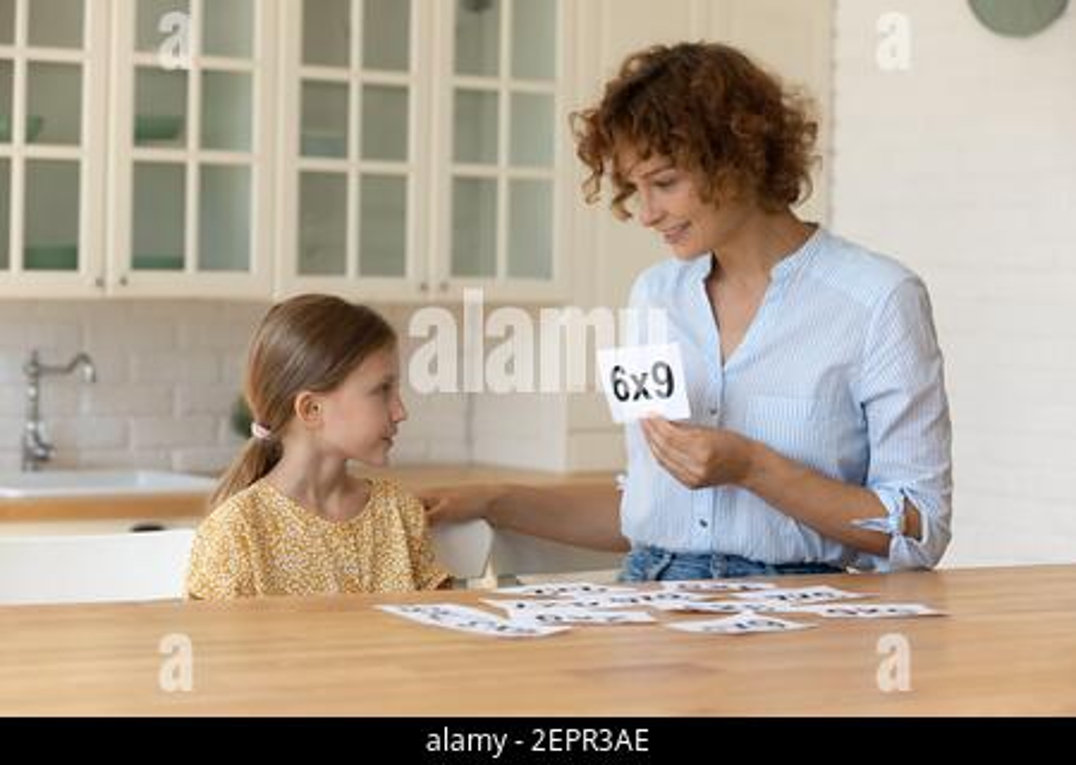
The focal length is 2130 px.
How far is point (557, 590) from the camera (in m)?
2.645
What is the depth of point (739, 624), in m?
2.344
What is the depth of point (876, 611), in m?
2.502
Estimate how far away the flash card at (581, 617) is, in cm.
238.5
